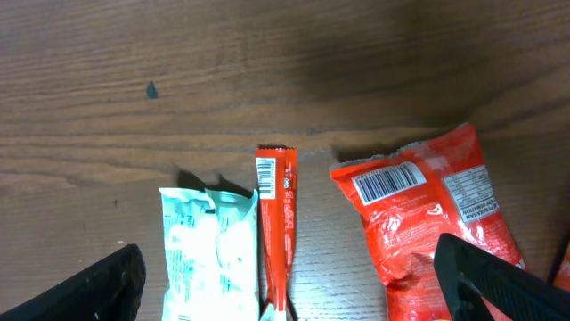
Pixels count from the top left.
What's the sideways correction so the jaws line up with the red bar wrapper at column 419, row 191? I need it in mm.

89 millimetres right.

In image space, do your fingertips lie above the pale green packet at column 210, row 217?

No.

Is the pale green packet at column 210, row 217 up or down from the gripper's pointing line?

Down.

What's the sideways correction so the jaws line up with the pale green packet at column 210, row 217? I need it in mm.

55 millimetres left.

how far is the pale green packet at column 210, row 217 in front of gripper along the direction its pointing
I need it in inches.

4 inches.

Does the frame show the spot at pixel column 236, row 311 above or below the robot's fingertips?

Below.

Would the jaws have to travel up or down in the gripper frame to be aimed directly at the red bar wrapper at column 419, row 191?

Down.

